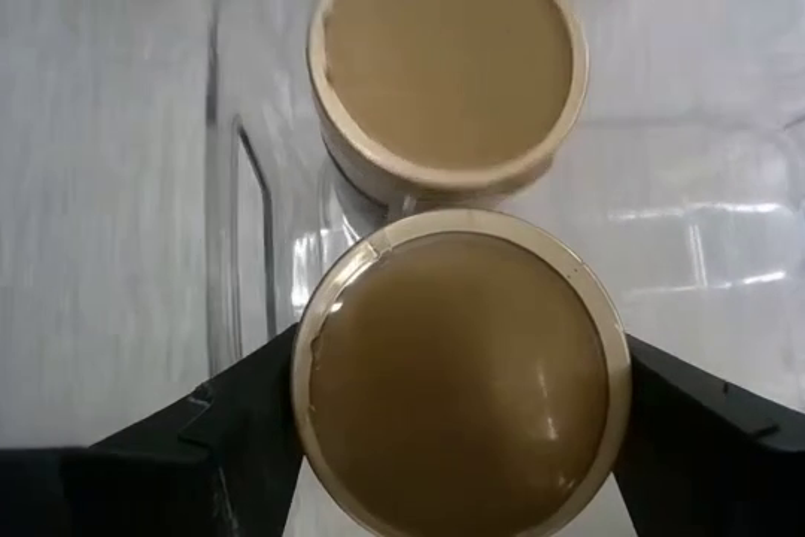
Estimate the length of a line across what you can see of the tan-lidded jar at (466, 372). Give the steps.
Physical size ≈ 5.8 cm
Endpoints: (292, 372), (629, 372)
Size in the image = 629 - 292 = 337 px
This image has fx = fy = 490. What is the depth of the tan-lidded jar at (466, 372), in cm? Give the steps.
Distance from the camera = focal length · physical size / size in the image = 490 · 5.8 / 337 = 8.4 cm
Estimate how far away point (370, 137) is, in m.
0.097
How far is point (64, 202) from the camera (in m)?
0.204
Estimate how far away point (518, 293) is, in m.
0.084
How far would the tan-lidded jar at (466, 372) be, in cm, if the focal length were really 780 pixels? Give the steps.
Distance from the camera = focal length · physical size / size in the image = 780 · 5.8 / 337 = 13.4 cm
